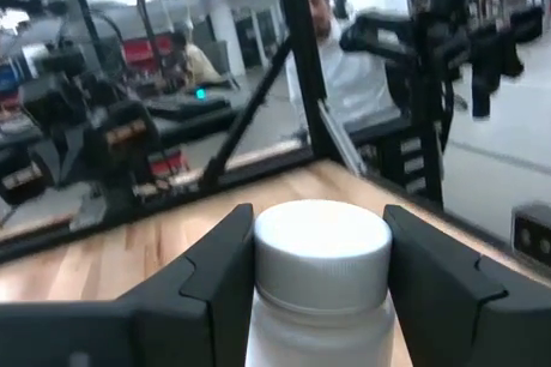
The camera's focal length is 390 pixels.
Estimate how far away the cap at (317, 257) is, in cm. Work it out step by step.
Physical size ≈ 3.0 cm
Edge pixels: (256, 257), (388, 257)
Size in pixels = 388 − 256 = 132 px
Distance = focal length × physical size / size in pixels = 390 × 3.0 / 132 = 8.9 cm
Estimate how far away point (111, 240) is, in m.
0.556
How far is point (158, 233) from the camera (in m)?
0.546
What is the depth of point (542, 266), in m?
0.322
